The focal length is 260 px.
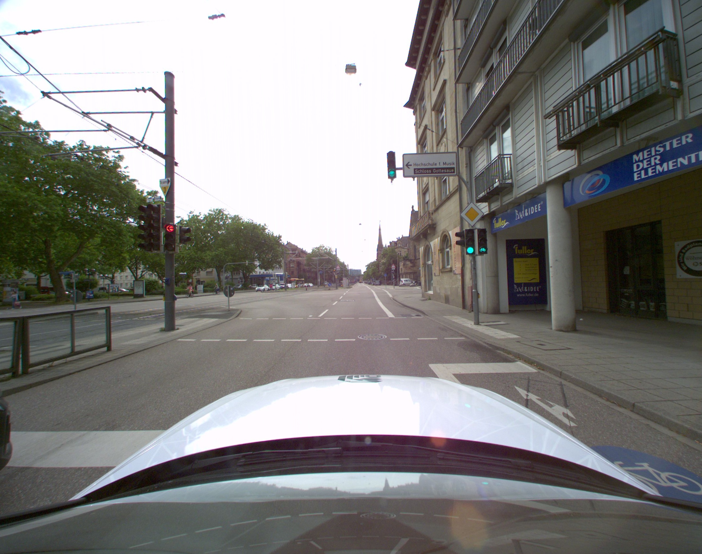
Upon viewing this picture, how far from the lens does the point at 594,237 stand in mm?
9954

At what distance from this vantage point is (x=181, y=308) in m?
15.8

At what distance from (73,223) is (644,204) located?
1836 inches

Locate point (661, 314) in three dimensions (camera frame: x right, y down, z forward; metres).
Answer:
(9.51, 1.20, 8.18)

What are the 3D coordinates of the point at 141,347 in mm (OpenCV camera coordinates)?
(-4819, 1589, 5895)

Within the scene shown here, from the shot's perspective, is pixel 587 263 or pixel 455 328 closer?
pixel 455 328

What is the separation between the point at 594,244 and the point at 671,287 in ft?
9.28

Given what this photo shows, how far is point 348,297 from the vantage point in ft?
78.6

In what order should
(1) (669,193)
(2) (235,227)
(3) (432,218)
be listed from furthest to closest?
(2) (235,227)
(3) (432,218)
(1) (669,193)

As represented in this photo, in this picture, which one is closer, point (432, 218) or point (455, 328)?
point (455, 328)

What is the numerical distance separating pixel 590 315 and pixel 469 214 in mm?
5517

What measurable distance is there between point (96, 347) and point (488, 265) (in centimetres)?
1201

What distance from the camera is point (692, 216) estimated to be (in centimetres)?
699

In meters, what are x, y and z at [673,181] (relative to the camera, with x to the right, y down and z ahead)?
(8.95, -2.61, 7.40)

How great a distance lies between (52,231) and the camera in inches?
934

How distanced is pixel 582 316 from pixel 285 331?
9781 millimetres

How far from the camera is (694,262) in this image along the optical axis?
6.96 meters

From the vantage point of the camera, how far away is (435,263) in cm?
1626

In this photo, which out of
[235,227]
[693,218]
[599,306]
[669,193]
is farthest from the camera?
[235,227]

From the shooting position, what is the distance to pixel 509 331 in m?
7.10

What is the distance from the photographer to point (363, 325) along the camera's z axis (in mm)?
8815

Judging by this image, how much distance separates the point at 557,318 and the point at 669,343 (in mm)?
1948

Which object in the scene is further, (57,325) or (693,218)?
(57,325)
